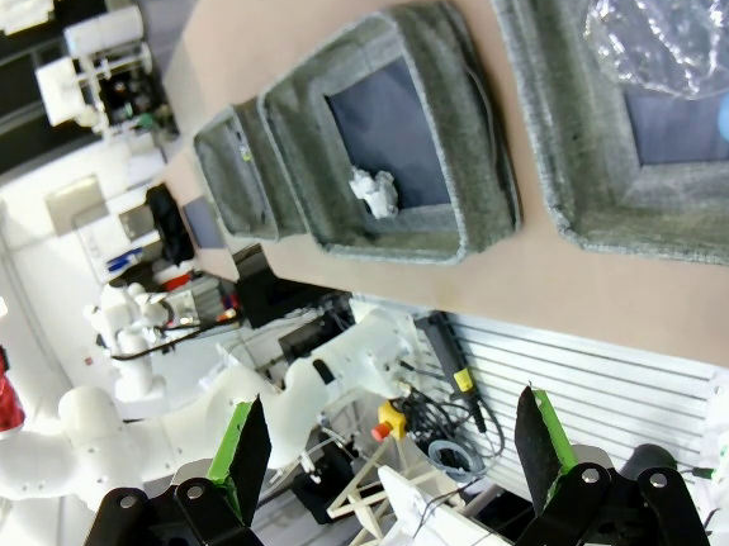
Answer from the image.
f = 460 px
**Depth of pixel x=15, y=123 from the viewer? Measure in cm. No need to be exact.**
393 cm

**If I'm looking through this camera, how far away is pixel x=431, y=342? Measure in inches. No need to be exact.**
32 in

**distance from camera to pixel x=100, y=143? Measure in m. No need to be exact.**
4.55 m

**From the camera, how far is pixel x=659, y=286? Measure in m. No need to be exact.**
0.30 m

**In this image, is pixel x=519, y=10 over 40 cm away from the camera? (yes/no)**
no

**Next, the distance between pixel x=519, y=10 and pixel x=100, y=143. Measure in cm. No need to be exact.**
547 cm

